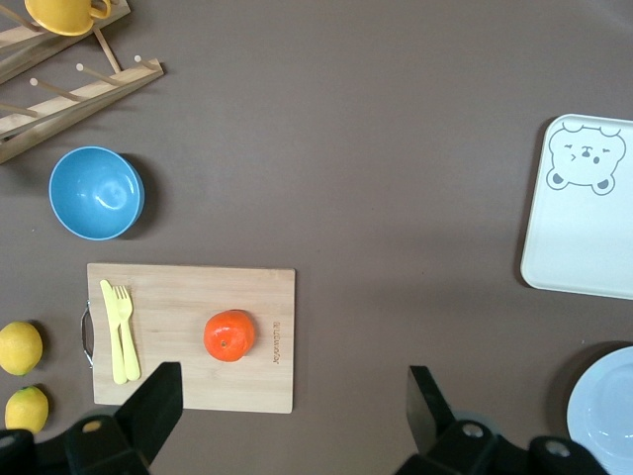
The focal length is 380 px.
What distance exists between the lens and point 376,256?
0.606m

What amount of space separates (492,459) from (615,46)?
70.1cm

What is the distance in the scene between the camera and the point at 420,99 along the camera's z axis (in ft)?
1.895

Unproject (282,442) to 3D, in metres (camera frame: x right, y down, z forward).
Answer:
(-0.063, 0.340, 0.644)

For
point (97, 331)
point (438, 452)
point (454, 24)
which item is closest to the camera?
point (438, 452)

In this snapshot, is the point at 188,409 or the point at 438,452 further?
the point at 188,409

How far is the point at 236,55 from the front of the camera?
57.5 cm

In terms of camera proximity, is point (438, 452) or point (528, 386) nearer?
point (438, 452)

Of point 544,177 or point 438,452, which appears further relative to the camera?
point 544,177

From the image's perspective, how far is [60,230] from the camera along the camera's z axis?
61.1cm

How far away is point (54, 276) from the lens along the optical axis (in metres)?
0.620

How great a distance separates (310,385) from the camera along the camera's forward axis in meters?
0.631

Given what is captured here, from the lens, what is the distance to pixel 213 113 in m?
0.585

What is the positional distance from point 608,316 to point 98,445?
0.733 metres

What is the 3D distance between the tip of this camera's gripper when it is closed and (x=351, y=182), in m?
0.460

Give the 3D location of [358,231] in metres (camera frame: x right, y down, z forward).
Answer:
(0.061, -0.017, 0.602)

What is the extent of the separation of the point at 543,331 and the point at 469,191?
258 mm

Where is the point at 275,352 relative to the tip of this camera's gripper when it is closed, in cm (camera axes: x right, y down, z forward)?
(-6.0, 11.6, 45.0)

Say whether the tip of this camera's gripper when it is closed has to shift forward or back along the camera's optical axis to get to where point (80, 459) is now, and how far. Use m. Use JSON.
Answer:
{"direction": "back", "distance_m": 0.070}

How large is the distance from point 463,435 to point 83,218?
628 millimetres

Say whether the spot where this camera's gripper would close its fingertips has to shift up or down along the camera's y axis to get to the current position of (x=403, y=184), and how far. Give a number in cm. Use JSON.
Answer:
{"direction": "up", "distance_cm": 15.1}

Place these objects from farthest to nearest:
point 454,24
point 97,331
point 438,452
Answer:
point 97,331 > point 454,24 > point 438,452

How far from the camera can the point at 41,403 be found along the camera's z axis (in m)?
0.621

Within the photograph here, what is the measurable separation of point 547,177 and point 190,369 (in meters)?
0.639

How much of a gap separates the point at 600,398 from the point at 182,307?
0.689 metres

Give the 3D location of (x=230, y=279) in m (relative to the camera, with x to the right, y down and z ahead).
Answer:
(-0.139, 0.059, 0.601)

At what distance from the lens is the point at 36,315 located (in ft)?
2.062
